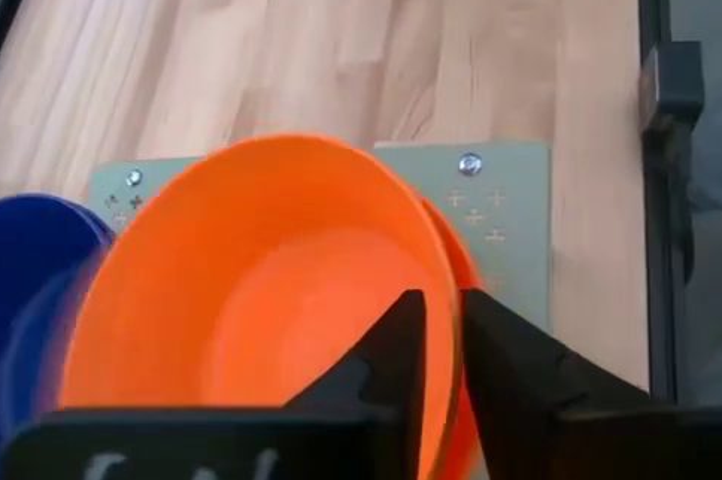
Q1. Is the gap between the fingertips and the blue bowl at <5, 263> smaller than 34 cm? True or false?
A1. true

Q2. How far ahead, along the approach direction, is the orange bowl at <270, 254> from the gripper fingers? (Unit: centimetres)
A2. Approximately 5.4 cm.

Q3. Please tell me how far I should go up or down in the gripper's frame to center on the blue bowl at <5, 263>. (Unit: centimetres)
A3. It's 3.0 cm down in the gripper's frame.

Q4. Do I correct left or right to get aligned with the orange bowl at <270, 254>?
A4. I'm going with left.

